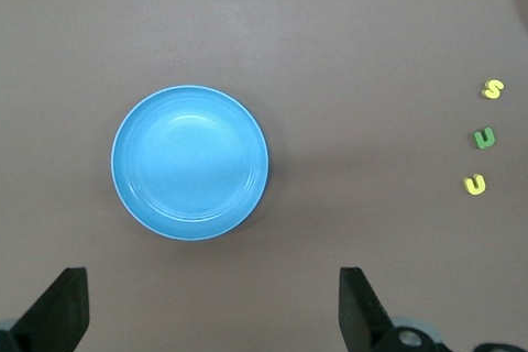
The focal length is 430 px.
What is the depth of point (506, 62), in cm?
55.2
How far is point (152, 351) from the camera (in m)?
0.58
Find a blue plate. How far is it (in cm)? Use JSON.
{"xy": [188, 150], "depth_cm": 55.3}
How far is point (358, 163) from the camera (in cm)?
56.0
